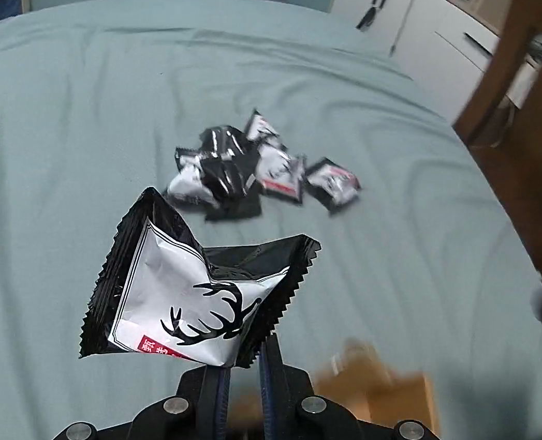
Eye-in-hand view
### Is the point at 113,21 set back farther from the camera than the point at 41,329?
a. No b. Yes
b. Yes

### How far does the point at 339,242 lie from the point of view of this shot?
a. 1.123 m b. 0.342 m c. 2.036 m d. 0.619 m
b. 0.342 m

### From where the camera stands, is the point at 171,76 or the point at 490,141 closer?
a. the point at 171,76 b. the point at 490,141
a. the point at 171,76

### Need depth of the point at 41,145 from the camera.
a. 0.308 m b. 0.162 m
a. 0.308 m

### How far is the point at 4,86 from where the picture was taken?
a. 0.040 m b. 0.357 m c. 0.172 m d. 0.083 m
b. 0.357 m

